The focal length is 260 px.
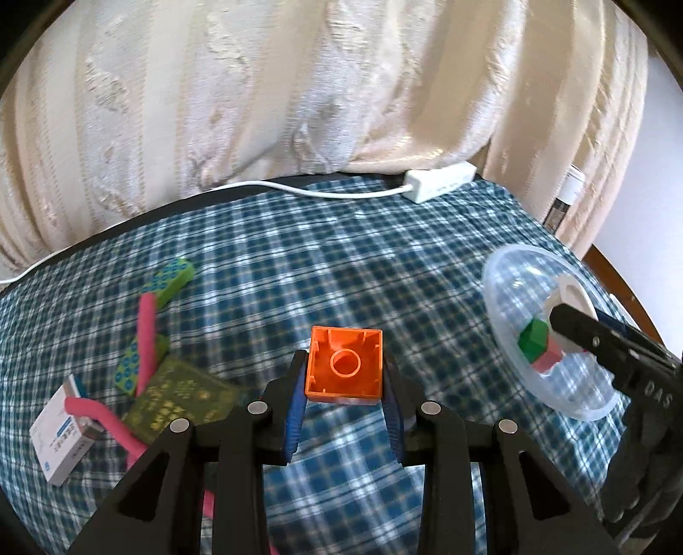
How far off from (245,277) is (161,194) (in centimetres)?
23.5

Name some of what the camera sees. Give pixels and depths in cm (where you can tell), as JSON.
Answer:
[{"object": "checked cloth", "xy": [342, 256], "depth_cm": 27.8}, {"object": "white power strip", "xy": [440, 179], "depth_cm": 36.7}, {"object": "white medicine box", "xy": [64, 440]}, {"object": "orange toy brick", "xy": [344, 364], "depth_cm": 10.7}, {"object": "white lid", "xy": [574, 295]}, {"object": "green block", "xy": [532, 342], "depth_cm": 17.9}]

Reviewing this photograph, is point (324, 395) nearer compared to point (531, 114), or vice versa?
point (324, 395)

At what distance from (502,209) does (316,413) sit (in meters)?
0.451

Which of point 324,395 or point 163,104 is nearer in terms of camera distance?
point 324,395

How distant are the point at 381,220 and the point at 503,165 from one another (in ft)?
1.401

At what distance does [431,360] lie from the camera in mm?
202

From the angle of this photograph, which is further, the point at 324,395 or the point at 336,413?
the point at 336,413

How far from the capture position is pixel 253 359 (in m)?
0.193

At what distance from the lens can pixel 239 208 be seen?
1.085 feet

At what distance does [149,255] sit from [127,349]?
146mm

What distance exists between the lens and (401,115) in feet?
1.198

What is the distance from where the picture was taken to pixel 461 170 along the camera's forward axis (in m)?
0.393

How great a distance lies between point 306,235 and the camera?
29.7cm

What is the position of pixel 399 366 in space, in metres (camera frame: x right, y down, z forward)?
(0.045, 0.061, 0.196)

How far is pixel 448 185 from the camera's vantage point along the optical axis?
39.3cm

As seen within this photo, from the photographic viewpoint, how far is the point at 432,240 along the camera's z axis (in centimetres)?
31.1

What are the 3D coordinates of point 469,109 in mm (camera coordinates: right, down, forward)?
(182, -256, 276)
